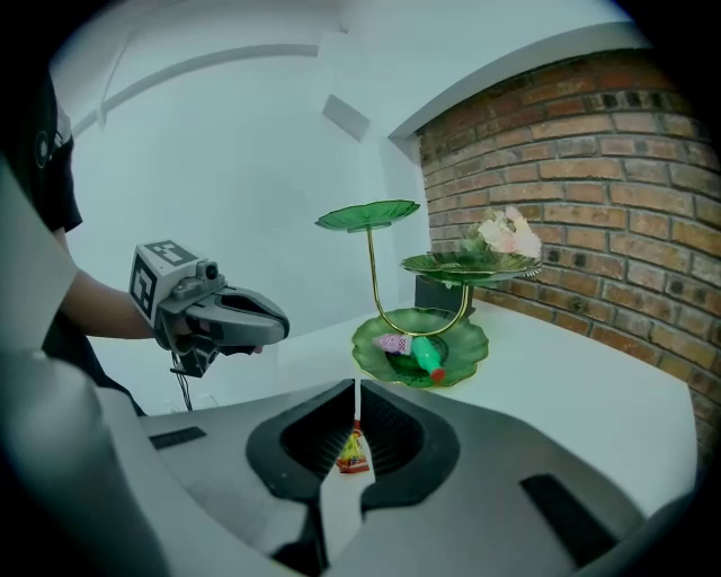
which one is more distant the packet at column 352, row 450 or the spot at column 251, row 241
Answer:
the spot at column 251, row 241
What depth does the camera see the spot at column 453, row 347 at, in cm? Round it.
Answer:
29 cm
What depth does the camera see the spot at column 328, row 333 at, in cm? Round it.
Answer:
46 cm
How much distance separates the camera from the spot at column 448, row 393, in cm? Round it.
Answer:
22 cm
